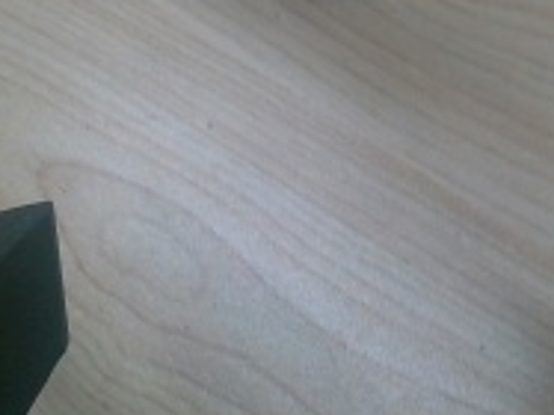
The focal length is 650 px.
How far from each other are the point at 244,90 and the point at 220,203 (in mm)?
25

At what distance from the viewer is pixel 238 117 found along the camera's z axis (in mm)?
126

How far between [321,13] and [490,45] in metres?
0.036

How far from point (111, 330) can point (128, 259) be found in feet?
0.042

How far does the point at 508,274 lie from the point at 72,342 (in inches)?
2.92

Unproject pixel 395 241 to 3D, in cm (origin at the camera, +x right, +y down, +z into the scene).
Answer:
(2.1, 0.6, 11.3)

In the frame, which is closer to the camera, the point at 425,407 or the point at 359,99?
the point at 425,407

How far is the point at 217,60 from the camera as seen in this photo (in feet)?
0.435

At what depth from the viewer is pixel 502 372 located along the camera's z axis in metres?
0.103

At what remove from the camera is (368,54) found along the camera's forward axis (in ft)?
0.431

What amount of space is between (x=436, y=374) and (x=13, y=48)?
107mm

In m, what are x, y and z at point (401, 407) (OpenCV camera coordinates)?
(0.020, 0.031, 0.101)

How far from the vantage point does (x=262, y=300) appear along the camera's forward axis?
0.361 feet

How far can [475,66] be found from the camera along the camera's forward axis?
129 mm

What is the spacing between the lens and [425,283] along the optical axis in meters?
0.110

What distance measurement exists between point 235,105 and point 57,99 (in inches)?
1.42

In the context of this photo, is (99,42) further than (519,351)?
Yes

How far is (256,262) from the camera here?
0.113m

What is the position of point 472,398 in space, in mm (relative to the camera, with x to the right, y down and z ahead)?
(31, 30, 101)

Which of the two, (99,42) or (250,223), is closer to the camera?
(250,223)

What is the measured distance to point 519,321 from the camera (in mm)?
106
